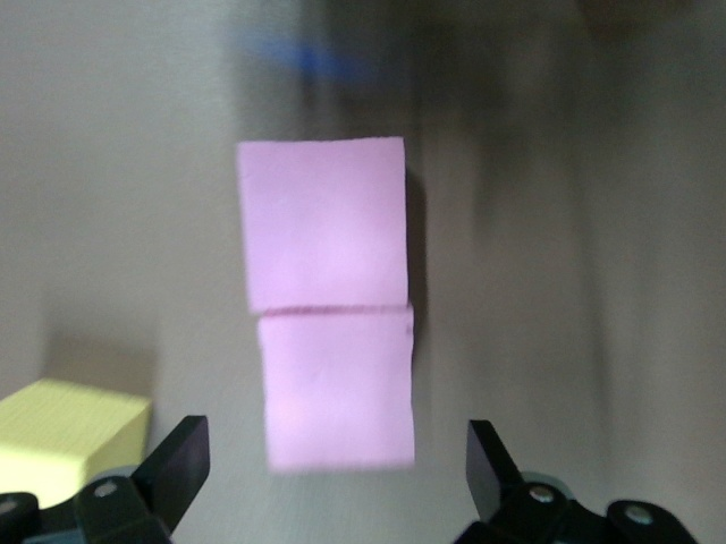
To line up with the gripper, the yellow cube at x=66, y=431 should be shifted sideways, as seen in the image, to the right.
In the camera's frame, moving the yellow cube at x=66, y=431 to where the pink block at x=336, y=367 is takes 12.0 centimetres right, 3.3 centimetres up and 2.2 centimetres back.
